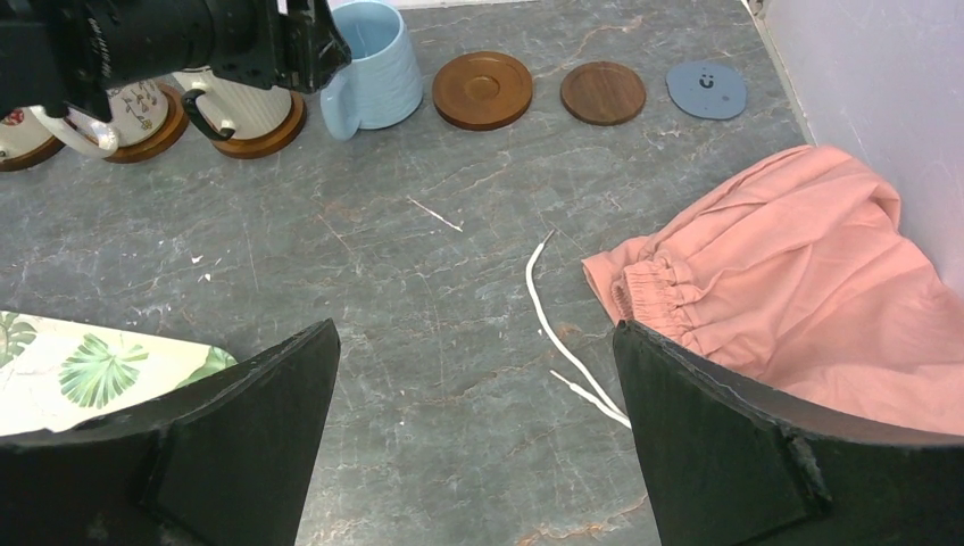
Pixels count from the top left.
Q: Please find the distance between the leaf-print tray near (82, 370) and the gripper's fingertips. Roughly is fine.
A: Roughly 434 millimetres.
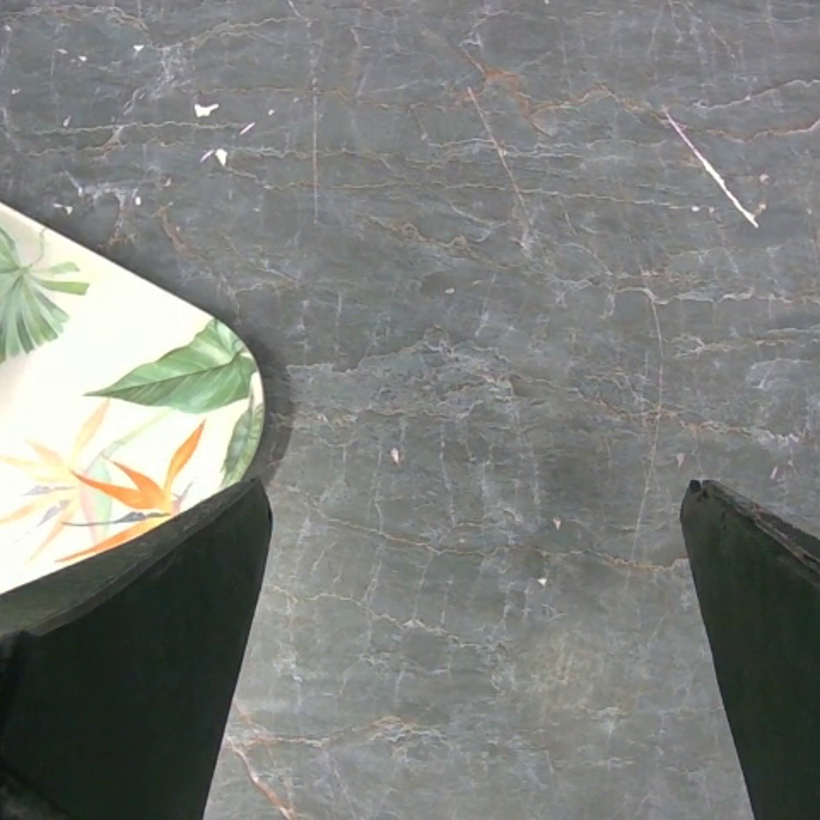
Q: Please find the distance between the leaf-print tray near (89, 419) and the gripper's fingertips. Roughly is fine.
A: Roughly 229 millimetres.
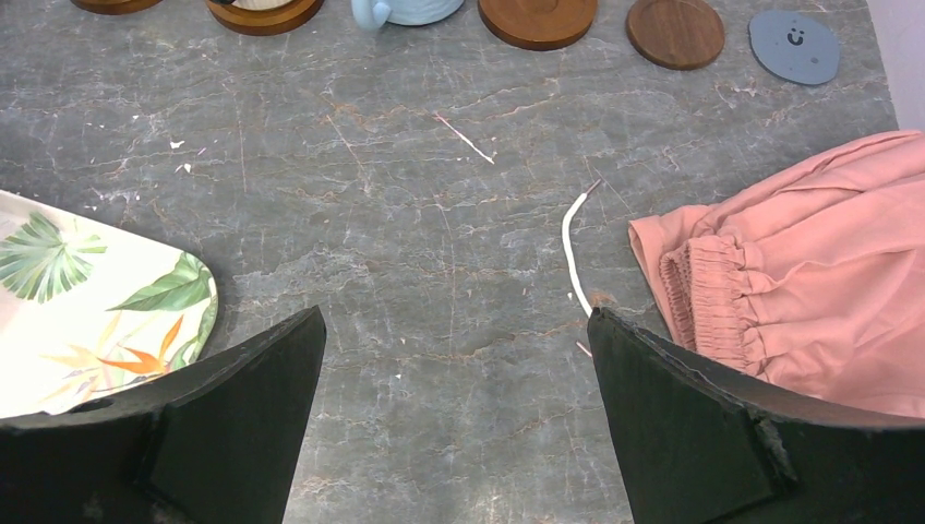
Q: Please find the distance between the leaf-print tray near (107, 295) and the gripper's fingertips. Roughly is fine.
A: Roughly 301 millimetres.
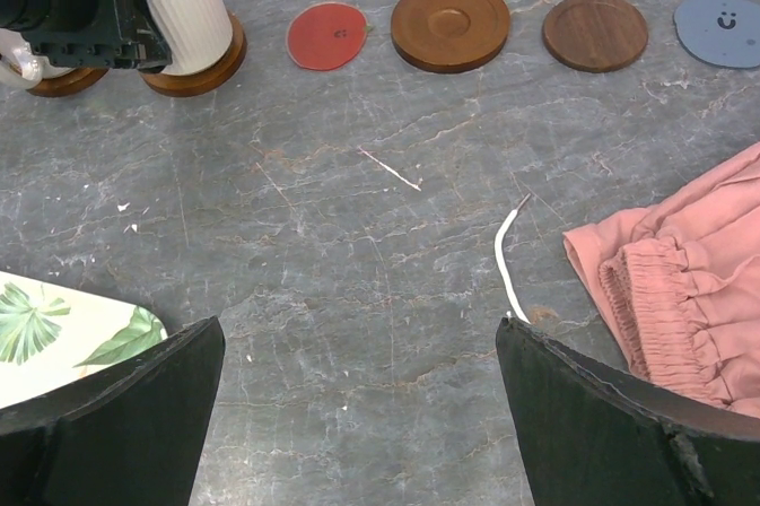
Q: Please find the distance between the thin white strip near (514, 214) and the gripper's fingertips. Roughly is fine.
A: Roughly 264 millimetres.
